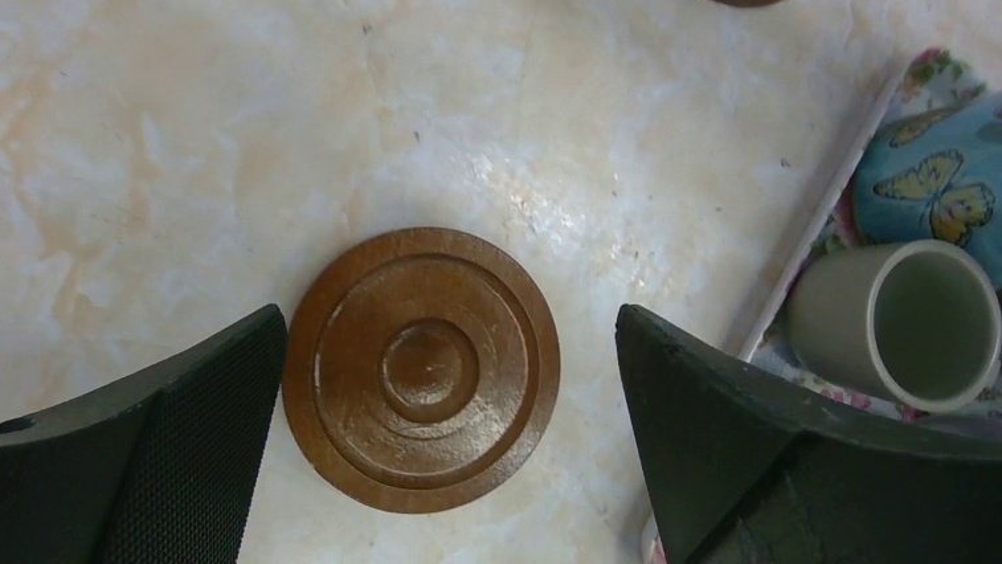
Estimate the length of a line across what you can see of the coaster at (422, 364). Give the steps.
Real span ≈ 10.9 cm
Opposite edges: (402, 511), (442, 229)
Span in pixels = √((442 - 402)² + (511 - 229)²) = 285 px
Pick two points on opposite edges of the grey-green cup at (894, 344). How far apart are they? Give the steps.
Real span ≈ 5.9 cm
Opposite edges: (894, 245), (894, 400)
Span in pixels = 400 - 245 = 155 px
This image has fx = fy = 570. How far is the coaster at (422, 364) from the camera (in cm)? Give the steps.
Depth = focal length · real span / span in pixels = 570 · 10.9 / 285 = 21.8 cm
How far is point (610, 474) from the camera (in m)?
0.248
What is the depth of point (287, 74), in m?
0.221
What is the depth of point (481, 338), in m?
0.229
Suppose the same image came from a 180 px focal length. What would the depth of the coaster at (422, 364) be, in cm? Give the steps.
Depth = focal length · real span / span in pixels = 180 · 10.9 / 285 = 6.9 cm
